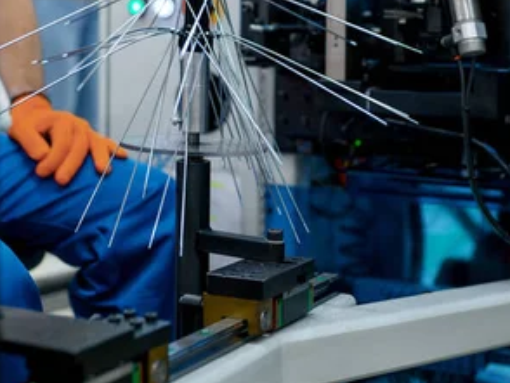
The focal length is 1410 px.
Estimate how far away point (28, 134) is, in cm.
206.8
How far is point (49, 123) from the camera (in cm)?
209.6
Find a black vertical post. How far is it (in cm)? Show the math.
Pixel: (189, 240)
Opposite edges: (188, 333), (195, 156)
Size in the image = sqrt((195 - 188)**2 + (333 - 156)**2) = 177 px
Actual size ~ 21.4 cm
Depth = focal length * actual size / size in the image = 1410 * 21.4 / 177 = 170.5 cm
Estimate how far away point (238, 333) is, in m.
1.61
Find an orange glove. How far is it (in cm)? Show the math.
Pixel: (59, 139)
Opposite edges: (11, 115), (110, 170)
Size in the image = sqrt((110 - 11)**2 + (170 - 115)**2) = 113 px
Actual size ~ 16.7 cm
Depth = focal length * actual size / size in the image = 1410 * 16.7 / 113 = 208.4 cm
